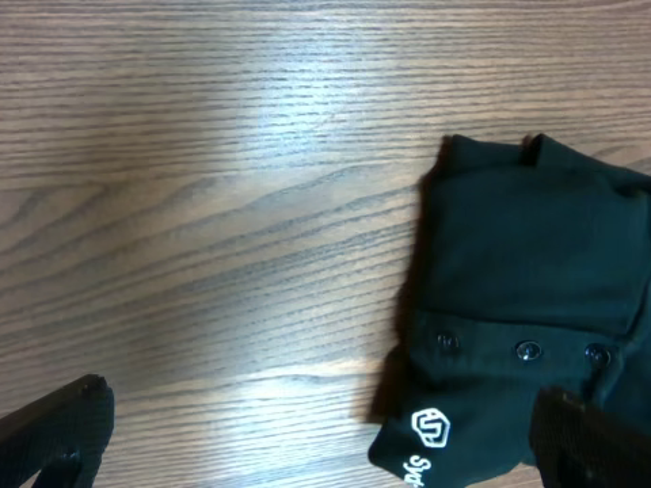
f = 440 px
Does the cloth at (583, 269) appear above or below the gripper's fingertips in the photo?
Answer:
Above.
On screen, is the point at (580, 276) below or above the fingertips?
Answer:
Above.
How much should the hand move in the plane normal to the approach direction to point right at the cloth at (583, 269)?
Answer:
Right 14.7 centimeters, down 4.9 centimeters.
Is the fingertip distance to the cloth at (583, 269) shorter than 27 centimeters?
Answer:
Yes.
